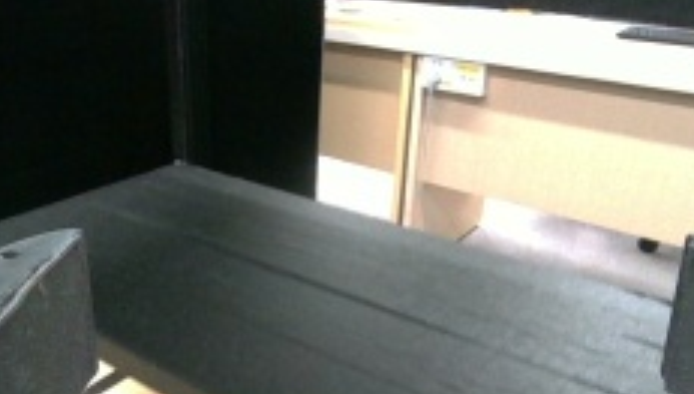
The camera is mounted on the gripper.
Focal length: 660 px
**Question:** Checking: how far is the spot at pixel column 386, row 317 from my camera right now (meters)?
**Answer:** 0.271

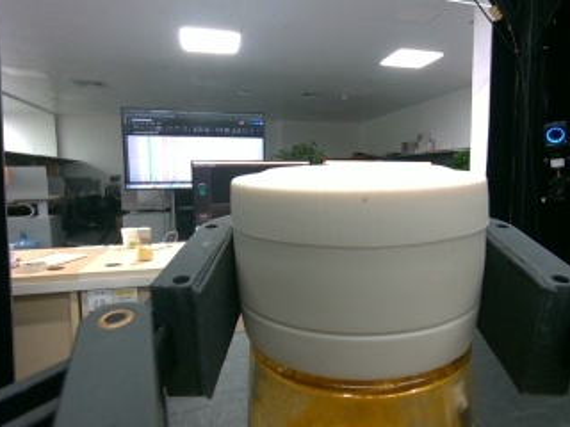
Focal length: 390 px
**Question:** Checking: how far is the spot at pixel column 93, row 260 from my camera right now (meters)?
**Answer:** 1.576

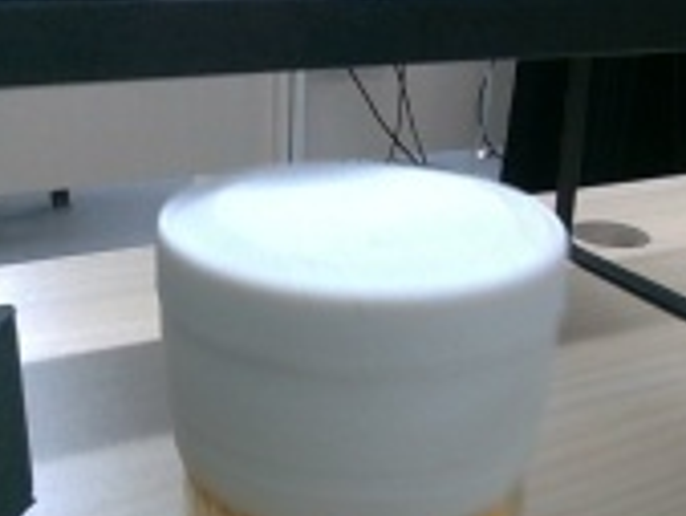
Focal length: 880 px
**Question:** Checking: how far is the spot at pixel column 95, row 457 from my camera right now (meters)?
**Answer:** 0.304

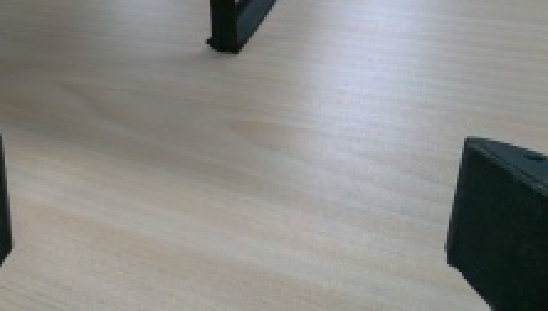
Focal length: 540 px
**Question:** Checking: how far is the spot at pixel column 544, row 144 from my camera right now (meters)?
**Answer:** 0.297

